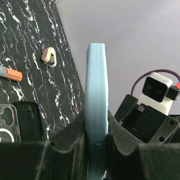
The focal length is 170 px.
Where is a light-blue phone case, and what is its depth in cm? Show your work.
Position in the image: (95, 86)
Edge pixels: (84, 113), (107, 113)
Size in pixels = 107 - 84 = 23 px
Physical size ≈ 1.3 cm
Depth = focal length · physical size / size in pixels = 170 · 1.3 / 23 = 9.6 cm
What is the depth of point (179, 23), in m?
0.676
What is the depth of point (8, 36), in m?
0.430
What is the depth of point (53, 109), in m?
0.524
